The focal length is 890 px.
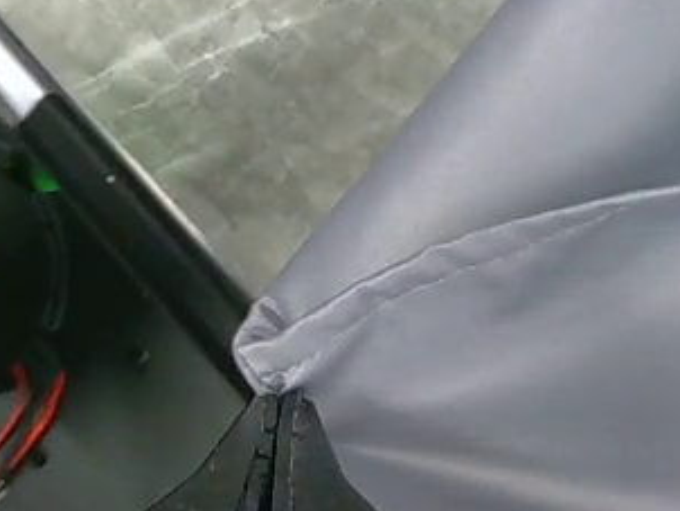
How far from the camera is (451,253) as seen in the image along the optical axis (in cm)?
18.5

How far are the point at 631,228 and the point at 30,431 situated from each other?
158 mm

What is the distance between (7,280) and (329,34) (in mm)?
95

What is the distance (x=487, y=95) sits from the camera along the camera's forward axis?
193 mm

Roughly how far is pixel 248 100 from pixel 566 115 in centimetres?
7.6

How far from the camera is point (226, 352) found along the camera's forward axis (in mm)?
221

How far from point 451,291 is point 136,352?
0.282 ft

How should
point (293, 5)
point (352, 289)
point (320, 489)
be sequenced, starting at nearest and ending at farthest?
point (320, 489)
point (352, 289)
point (293, 5)

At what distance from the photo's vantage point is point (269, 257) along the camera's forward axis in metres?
0.221

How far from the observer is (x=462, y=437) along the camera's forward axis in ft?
0.625

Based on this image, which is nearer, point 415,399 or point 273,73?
point 415,399

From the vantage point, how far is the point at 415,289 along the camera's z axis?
0.599 ft

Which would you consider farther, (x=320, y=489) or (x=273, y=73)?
(x=273, y=73)

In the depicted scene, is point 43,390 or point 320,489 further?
point 43,390

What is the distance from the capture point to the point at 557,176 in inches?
7.49

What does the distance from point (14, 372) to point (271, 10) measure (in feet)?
0.368

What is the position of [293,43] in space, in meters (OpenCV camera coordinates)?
(-0.011, -0.051, 0.216)

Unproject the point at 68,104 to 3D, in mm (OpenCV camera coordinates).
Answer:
(-71, -39, 231)

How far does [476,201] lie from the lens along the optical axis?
18.8 centimetres

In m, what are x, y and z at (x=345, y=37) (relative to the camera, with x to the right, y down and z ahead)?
(0.001, -0.051, 0.213)

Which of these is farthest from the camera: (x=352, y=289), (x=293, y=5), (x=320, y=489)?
(x=293, y=5)

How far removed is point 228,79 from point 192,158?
0.071ft

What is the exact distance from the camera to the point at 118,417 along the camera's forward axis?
0.225 metres
